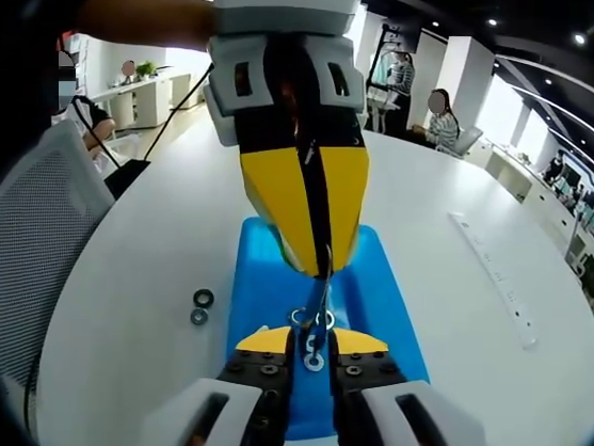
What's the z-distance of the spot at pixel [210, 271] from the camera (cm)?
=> Estimated at 20.5 cm.
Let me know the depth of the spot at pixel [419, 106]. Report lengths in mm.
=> Close to 3394 mm.
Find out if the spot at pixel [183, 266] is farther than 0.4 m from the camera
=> no
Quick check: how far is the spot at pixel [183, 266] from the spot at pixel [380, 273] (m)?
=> approx 0.186 m
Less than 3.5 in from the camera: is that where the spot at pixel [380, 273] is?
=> no
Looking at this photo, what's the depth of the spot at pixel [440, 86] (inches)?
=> I'd say 117.2 in.
